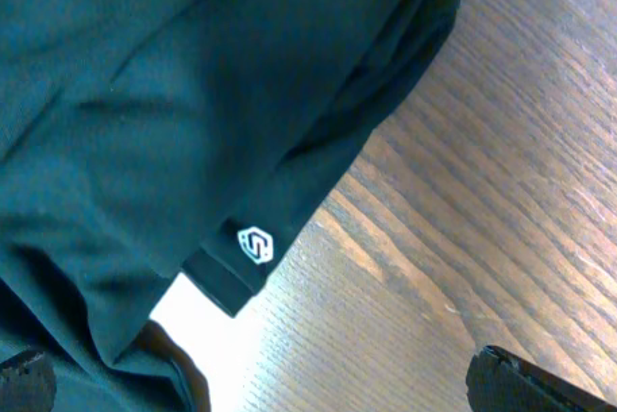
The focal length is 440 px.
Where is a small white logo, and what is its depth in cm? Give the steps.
Location: (257, 242)
Edge pixels: (251, 227), (263, 263)
Size in pixels = sqrt((263 - 251)^2 + (263 - 227)^2) = 38 px
True size: about 1.8 cm
Depth = focal length * true size / size in pixels = 440 * 1.8 / 38 = 20.8 cm
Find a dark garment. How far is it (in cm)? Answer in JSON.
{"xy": [89, 119], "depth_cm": 18.0}
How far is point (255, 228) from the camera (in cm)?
20.5
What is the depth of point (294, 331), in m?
0.220
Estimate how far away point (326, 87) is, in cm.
18.5
